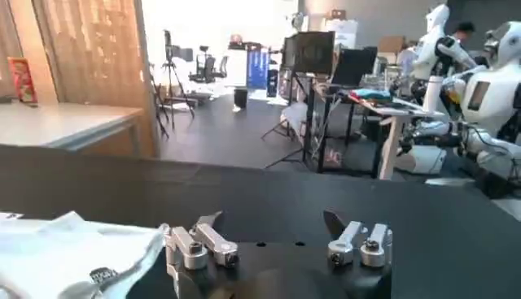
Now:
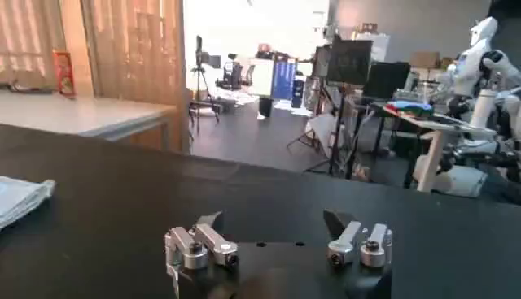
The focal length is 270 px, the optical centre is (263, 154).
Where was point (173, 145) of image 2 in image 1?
[144, 147]
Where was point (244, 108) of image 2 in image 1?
[219, 101]
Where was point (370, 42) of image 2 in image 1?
[333, 32]
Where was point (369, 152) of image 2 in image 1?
[341, 137]
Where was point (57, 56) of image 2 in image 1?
[13, 63]
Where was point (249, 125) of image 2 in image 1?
[225, 118]
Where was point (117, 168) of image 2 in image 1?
[82, 177]
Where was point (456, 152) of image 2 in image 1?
[414, 134]
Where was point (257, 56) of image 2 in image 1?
[230, 47]
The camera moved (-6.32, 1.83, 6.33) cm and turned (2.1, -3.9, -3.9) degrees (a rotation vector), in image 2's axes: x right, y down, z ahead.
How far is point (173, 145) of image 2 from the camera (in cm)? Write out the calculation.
Same point in image 1: (144, 147)
Lens distortion: small
With the camera's turn undone = (144, 147) rotated by (-2.1, 3.9, 3.9) degrees = (166, 150)
Parallax in x = 166 - 173 = -7 px, too small to triangulate
Depth ≈ 133.9 cm
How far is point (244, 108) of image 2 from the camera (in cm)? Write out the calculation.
Same point in image 1: (219, 101)
Lens distortion: small
With the camera's turn undone = (219, 101) rotated by (-2.1, 3.9, 3.9) degrees = (241, 109)
Parallax in x = 241 - 244 = -3 px, too small to triangulate
Depth ≈ 626.1 cm
